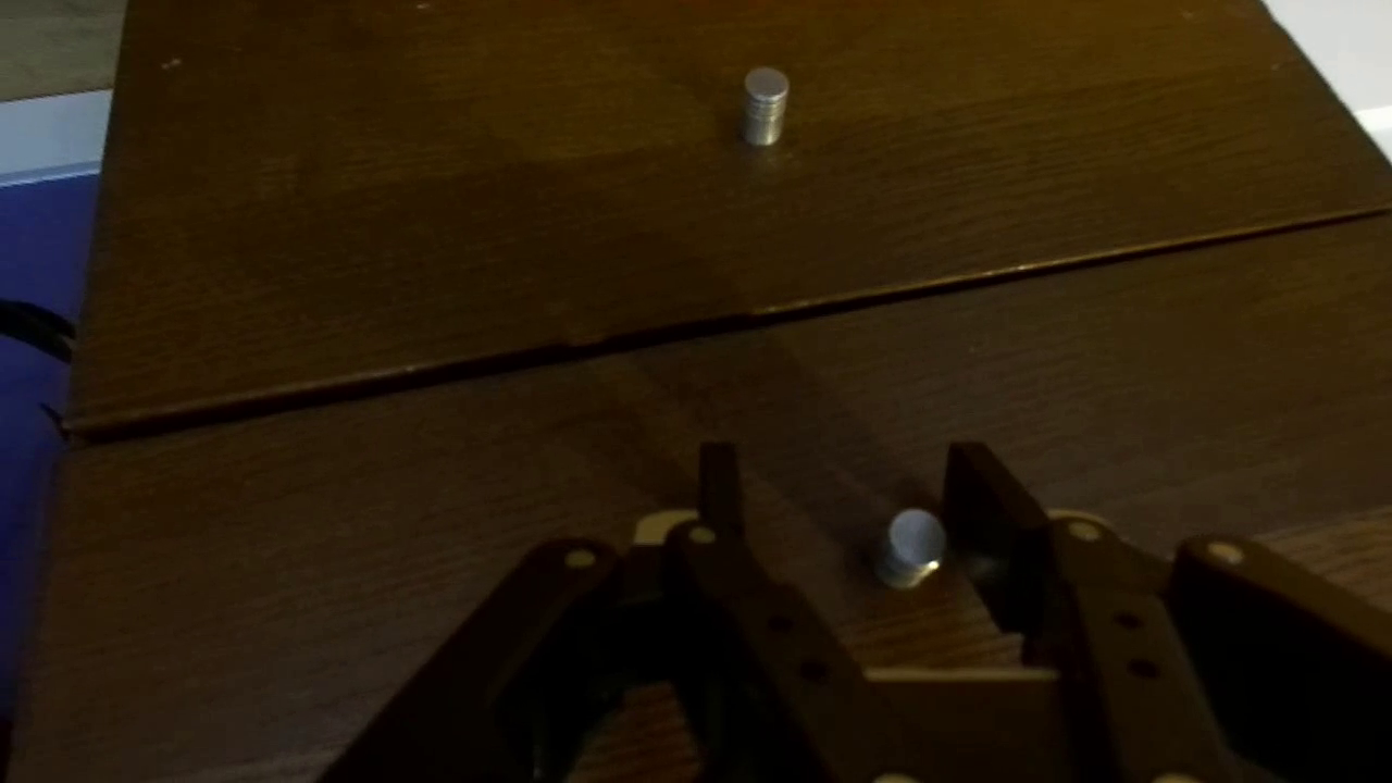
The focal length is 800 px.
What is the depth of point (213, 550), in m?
0.161
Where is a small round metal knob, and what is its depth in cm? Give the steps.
Pixel: (910, 548)
Opposite edges: (897, 589), (927, 511)
Apparent size = sqrt((927 - 897)**2 + (589 - 511)**2) = 84 px
Physical size ~ 1.7 cm
Distance = focal length * physical size / apparent size = 800 * 1.7 / 84 = 16.2 cm
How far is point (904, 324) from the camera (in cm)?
18.8
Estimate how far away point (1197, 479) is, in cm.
17.3
